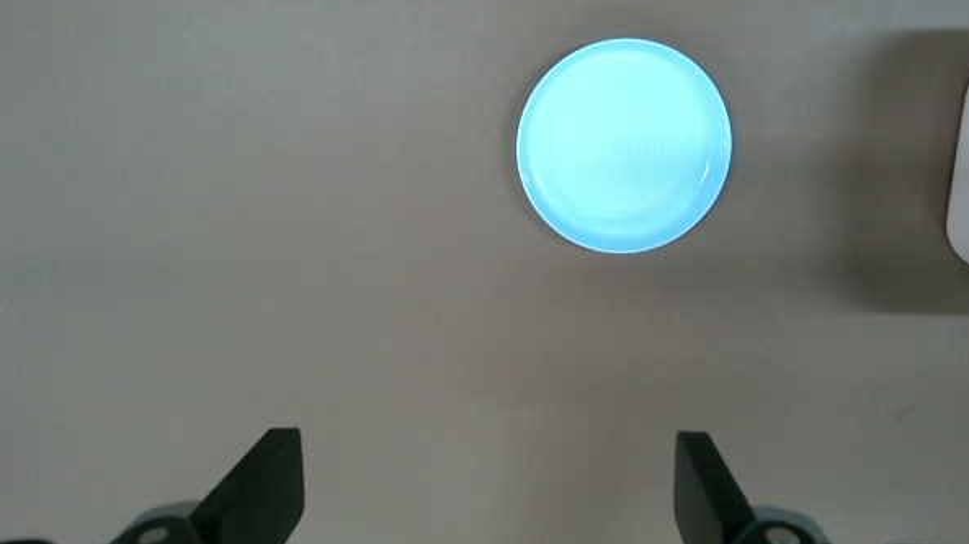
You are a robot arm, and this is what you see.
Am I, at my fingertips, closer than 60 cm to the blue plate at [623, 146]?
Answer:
Yes.
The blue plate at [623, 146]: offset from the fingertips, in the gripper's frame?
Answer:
Right by 9.4 cm, then up by 9.9 cm, then forward by 41.0 cm.
